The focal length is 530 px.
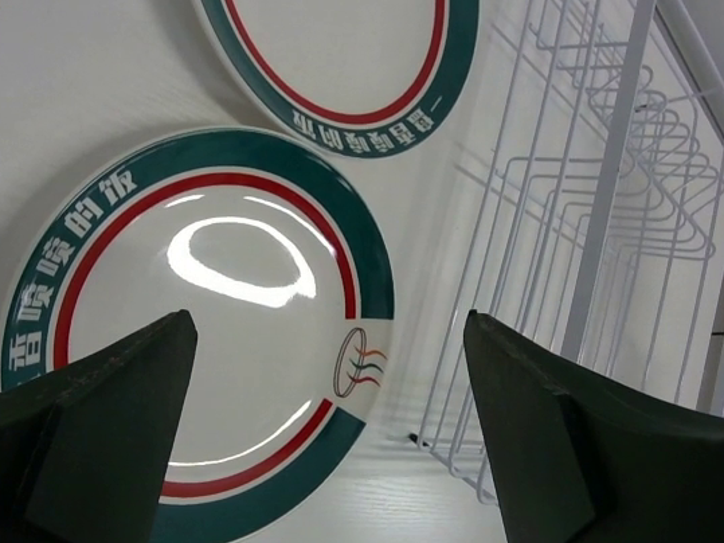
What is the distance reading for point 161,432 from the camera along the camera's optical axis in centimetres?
12.6

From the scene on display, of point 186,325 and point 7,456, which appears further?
point 186,325

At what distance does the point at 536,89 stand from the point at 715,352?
2.683 feet

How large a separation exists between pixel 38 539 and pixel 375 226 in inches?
9.38

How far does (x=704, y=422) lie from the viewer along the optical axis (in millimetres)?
73

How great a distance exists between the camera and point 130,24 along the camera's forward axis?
0.21m

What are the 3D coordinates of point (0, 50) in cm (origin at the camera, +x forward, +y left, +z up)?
(18.6, 13.3, 8.1)

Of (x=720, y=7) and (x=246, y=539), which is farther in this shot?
(x=720, y=7)

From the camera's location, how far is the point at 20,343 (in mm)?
186

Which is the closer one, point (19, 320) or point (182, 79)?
point (19, 320)

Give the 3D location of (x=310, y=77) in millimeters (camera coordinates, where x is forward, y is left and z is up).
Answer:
(274, 27, 102)

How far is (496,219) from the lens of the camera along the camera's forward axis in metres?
0.38

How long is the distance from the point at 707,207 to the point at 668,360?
0.745 ft

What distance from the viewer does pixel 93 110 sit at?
0.687 feet

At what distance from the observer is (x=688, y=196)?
0.69 meters

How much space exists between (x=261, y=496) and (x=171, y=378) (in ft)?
0.55

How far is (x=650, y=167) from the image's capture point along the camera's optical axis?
60.0cm
